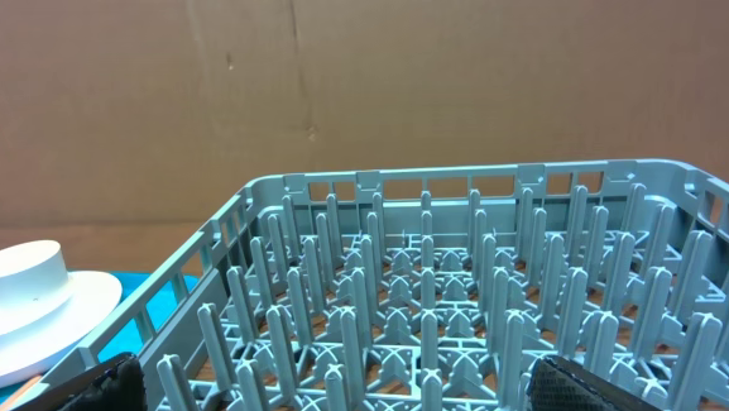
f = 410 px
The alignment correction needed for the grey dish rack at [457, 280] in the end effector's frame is 120 mm right and 151 mm down.
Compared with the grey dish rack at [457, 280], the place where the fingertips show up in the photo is lower.
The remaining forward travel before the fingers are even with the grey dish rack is 284 mm.
